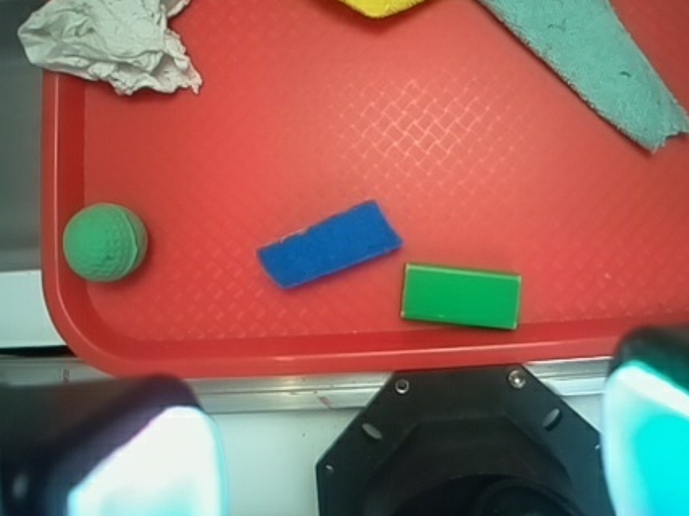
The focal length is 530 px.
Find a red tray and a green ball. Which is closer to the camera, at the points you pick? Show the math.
Red tray: at (412, 131), depth ≈ 34.2 cm
Green ball: at (105, 242), depth ≈ 30.3 cm
Depths: 30.3 < 34.2
Closer to the camera: green ball
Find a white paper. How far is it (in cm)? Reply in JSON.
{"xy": [112, 28], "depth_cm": 32.5}
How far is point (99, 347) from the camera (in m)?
0.314
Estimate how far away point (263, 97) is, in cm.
34.1
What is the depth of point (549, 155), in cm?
34.4
